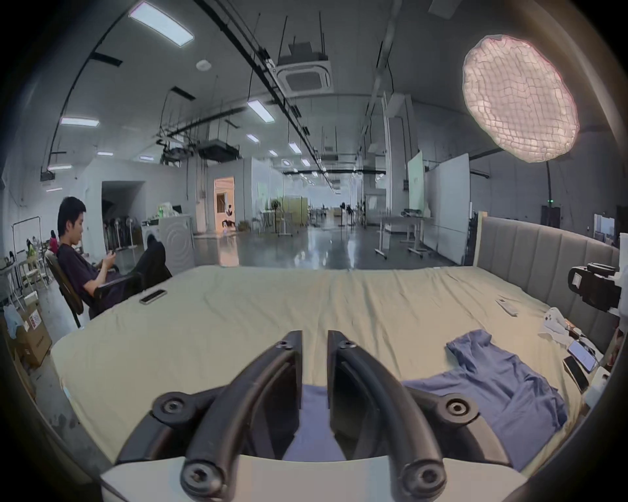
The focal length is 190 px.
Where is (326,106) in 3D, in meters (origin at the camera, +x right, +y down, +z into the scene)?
(0.440, -5.353, 5.475)

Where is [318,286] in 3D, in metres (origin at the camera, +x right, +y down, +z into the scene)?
(0.018, 0.160, 0.849)

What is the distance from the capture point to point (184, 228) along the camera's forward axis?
2.236 m

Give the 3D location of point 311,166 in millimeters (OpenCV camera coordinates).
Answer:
(-101, -3644, 7427)

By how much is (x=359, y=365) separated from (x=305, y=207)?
719.4cm

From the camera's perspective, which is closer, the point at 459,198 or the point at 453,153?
the point at 459,198

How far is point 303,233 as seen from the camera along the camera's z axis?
5.931 m

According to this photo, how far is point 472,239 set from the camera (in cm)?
212.8

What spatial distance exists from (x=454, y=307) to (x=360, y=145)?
8133mm

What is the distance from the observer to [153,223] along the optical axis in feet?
6.012

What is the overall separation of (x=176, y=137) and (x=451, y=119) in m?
10.487

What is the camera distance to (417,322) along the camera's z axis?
52.1 centimetres

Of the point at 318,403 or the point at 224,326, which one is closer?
the point at 318,403

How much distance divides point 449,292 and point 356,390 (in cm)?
88.3

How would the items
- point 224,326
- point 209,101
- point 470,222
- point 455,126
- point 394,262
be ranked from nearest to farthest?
point 224,326, point 470,222, point 394,262, point 209,101, point 455,126

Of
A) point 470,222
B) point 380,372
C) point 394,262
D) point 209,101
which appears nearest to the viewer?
point 380,372

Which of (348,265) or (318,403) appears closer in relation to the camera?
(318,403)

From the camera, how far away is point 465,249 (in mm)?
2211

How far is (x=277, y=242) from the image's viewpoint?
15.501ft

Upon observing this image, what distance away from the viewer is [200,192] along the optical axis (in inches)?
254.17

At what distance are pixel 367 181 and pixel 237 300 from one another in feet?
23.355

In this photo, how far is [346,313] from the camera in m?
0.613

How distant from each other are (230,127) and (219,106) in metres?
1.634
